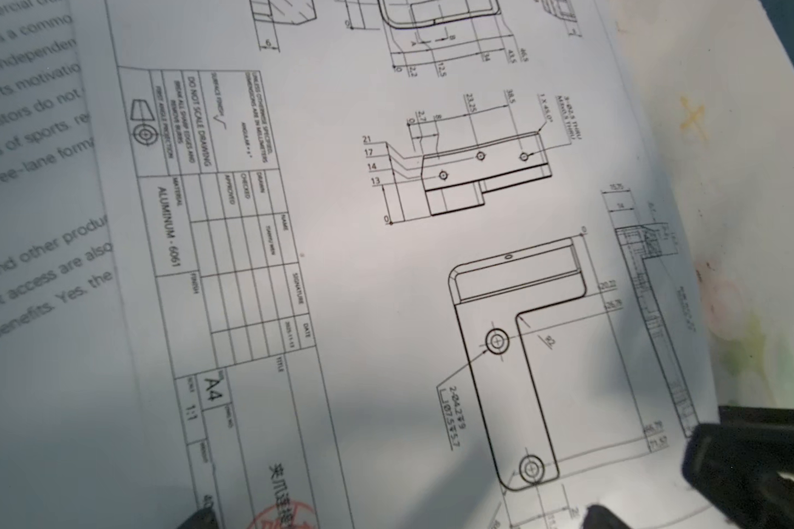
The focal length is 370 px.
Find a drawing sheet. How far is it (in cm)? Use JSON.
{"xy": [409, 288], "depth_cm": 11.8}
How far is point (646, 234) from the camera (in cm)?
14.5
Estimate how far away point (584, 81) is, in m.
0.151
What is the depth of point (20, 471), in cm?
8.5
